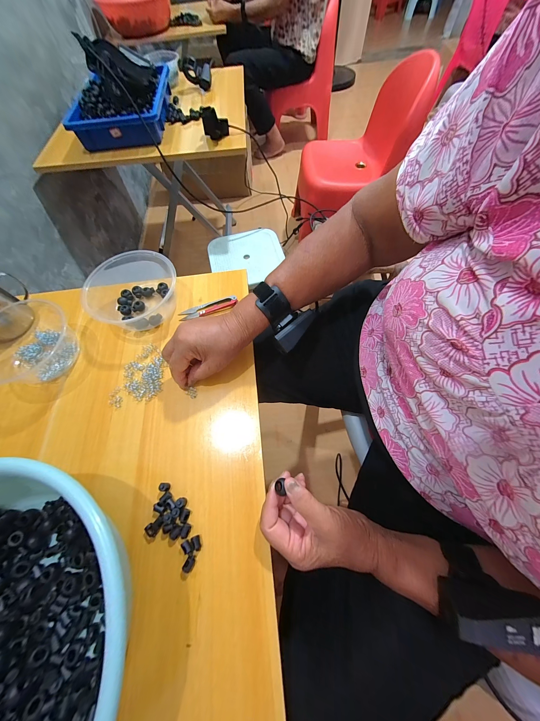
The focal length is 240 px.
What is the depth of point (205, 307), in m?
0.40
